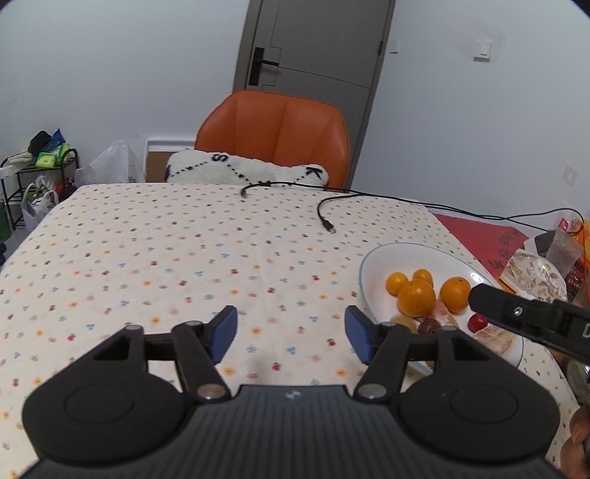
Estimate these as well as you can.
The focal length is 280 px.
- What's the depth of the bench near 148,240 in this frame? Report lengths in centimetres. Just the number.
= 29.6
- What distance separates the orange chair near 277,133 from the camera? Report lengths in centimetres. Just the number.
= 81.5
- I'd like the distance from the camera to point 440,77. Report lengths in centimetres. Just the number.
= 96.7
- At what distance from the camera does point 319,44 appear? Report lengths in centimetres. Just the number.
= 128.3
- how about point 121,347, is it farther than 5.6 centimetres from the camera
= yes
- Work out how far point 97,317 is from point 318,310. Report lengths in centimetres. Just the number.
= 20.6
